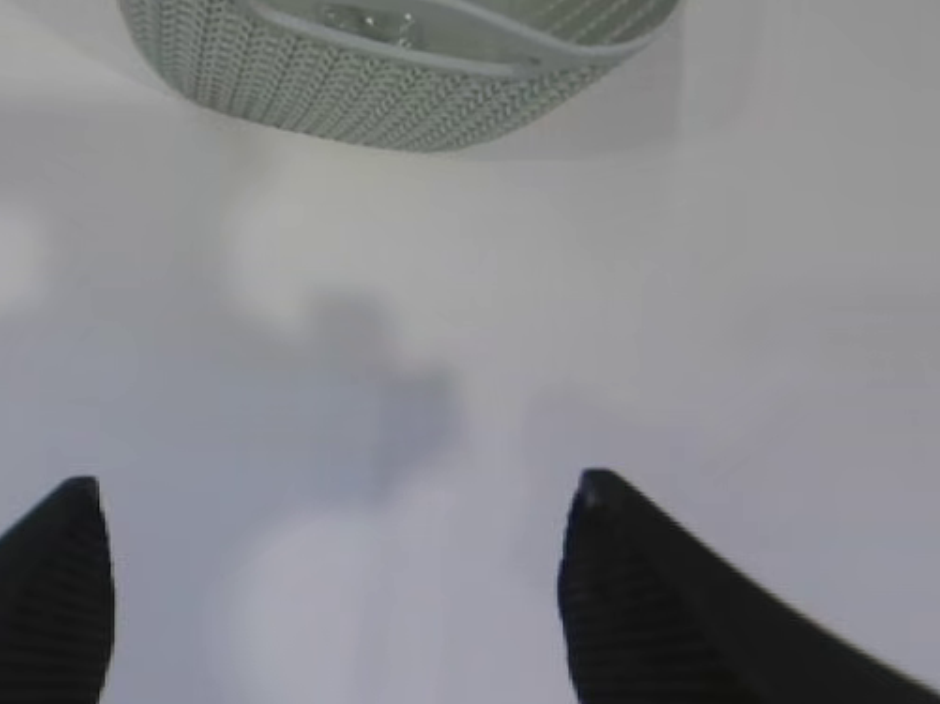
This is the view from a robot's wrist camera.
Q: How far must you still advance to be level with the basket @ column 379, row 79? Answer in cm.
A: about 13.7 cm
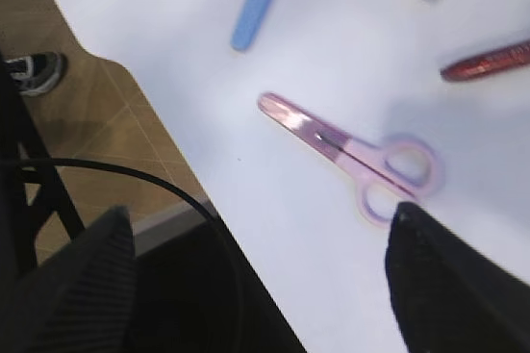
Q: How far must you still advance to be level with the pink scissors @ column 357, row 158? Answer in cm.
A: about 14.5 cm
